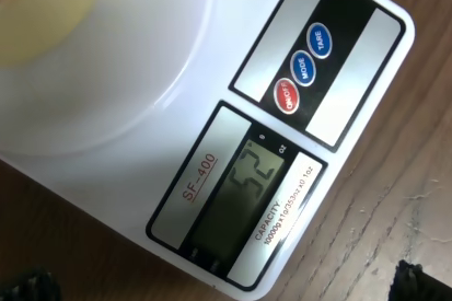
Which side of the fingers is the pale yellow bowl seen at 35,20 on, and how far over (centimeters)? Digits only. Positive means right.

-6.2

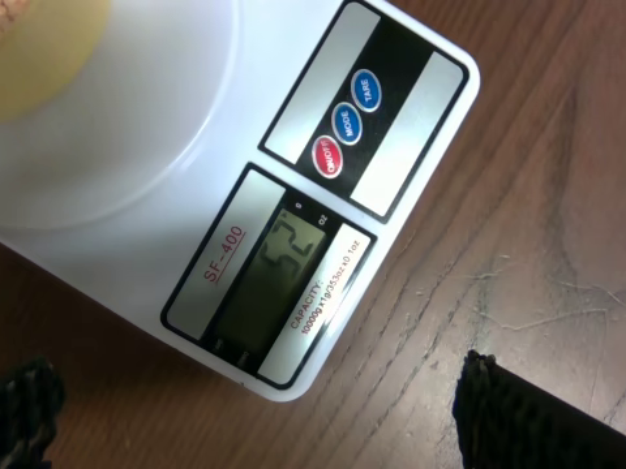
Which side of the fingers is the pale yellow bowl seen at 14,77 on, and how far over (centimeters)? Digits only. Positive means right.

-6.7

